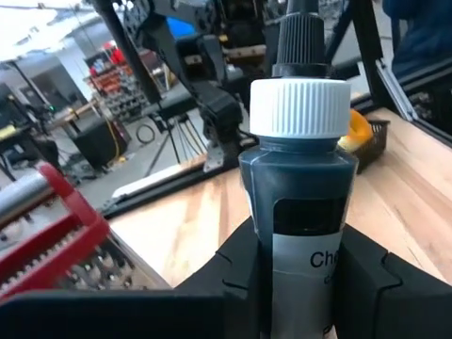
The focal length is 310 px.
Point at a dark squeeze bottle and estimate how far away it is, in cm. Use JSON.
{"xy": [298, 170], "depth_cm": 6.7}
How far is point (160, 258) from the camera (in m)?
0.526
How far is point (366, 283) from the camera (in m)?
0.064
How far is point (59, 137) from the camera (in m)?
4.332
